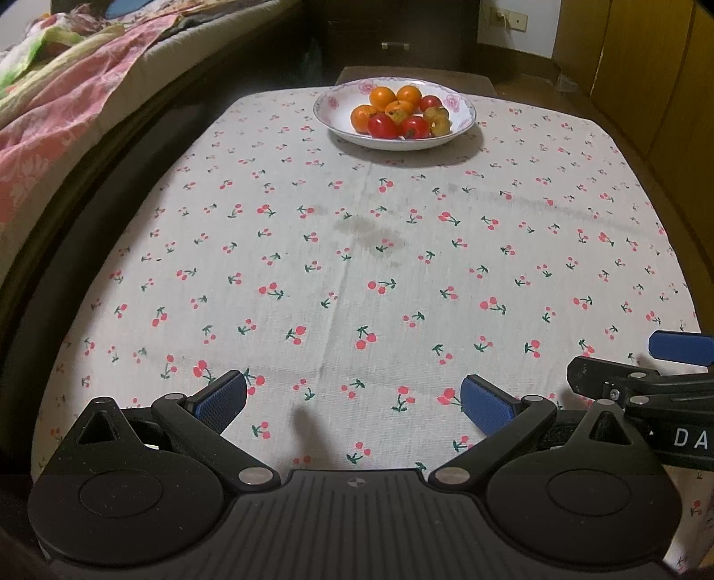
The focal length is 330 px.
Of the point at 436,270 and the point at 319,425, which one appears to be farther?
the point at 436,270

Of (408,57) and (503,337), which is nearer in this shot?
(503,337)

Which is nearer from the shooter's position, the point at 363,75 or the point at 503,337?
the point at 503,337

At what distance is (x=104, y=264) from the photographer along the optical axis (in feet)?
0.848

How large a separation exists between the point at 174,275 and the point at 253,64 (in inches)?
22.50

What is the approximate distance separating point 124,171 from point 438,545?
0.411 metres

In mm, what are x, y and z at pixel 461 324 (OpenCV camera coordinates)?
(70, 16, 215)

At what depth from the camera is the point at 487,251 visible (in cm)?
24.8

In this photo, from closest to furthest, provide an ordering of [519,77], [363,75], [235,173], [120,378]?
[120,378] → [235,173] → [363,75] → [519,77]

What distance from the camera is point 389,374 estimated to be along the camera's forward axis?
0.654ft

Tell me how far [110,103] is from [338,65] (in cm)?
97.4

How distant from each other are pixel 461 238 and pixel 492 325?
0.260 ft

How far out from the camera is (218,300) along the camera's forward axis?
0.235 m

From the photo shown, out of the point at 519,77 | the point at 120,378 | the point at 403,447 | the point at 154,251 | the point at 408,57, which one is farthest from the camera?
the point at 519,77

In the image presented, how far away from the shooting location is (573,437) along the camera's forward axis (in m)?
0.065

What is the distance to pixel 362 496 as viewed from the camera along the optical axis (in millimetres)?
55

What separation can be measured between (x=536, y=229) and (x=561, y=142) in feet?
0.640

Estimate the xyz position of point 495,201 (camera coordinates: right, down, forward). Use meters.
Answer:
(0.126, -0.090, 0.277)

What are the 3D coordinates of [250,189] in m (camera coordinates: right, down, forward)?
(-0.104, -0.108, 0.301)

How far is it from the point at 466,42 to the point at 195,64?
0.915 m

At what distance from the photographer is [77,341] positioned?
0.703 feet

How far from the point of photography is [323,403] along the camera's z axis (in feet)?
0.627

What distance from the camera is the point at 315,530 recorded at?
46 mm
